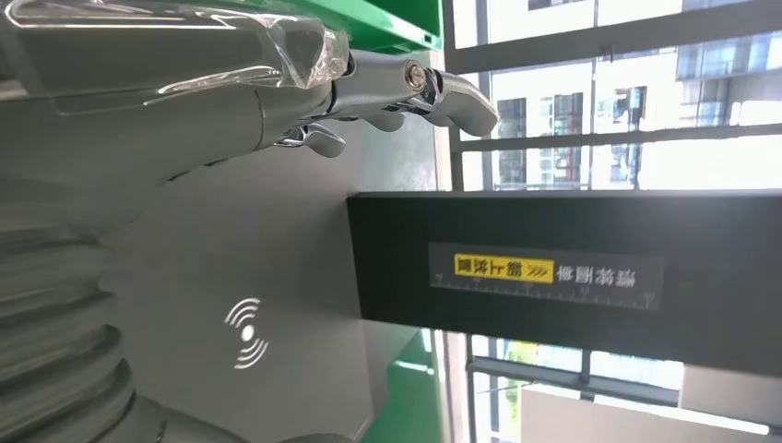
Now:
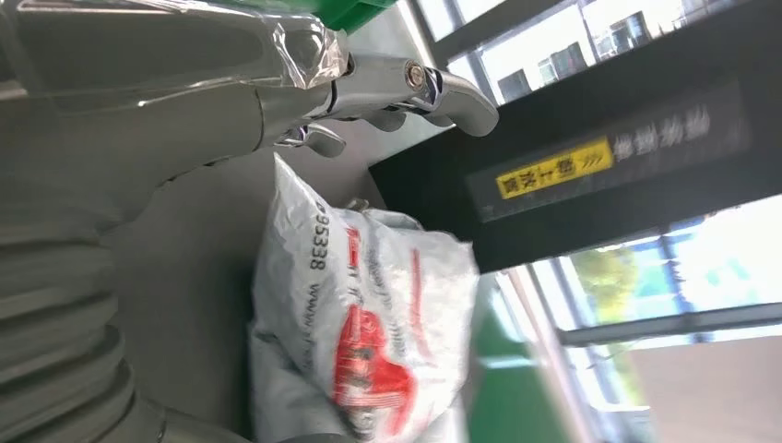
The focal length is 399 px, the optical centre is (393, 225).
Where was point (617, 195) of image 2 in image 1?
[547, 307]
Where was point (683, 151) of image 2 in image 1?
[609, 293]
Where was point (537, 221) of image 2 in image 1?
[476, 301]
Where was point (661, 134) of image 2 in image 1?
[598, 273]
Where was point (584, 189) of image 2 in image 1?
[522, 292]
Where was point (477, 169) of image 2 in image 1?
[442, 240]
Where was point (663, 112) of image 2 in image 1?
[605, 258]
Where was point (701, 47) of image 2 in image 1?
[649, 222]
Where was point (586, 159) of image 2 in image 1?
[533, 268]
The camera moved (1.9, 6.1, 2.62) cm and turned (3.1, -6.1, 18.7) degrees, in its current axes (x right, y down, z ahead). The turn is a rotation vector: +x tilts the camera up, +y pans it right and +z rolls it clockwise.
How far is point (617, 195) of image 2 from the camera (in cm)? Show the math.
Match in image 1: (547, 307)
Lens distortion: small
Without the rotation = (547, 307) rotated by (-3.1, 6.1, -18.7) degrees = (623, 270)
Shift in y = 270 − 195 = 75 px
Pixels from centre = 270 − 225 = 45 px
Depth = (focal length × move down − pixels from centre × move ahead) ÷ shift = (399 × 6.1 − 45 × 2.62) ÷ 75 = (2433.9 − 117.9) ÷ 75 = 2316 ÷ 75 = 30.9 cm
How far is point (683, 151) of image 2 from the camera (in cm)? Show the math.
Match in image 1: (609, 293)
Lens distortion: small
Without the rotation = (609, 293) rotated by (-3.1, 6.1, -18.7) degrees = (684, 235)
Shift in y = 235 − 151 = 84 px
Pixels from centre = 235 − 225 = 10 px
Depth = (focal length × move down − pixels from centre × move ahead) ÷ shift = (399 × 6.1 − 10 × 2.62) ÷ 84 = (2433.9 − 26.2) ÷ 84 = 2407.7 ÷ 84 = 28.7 cm
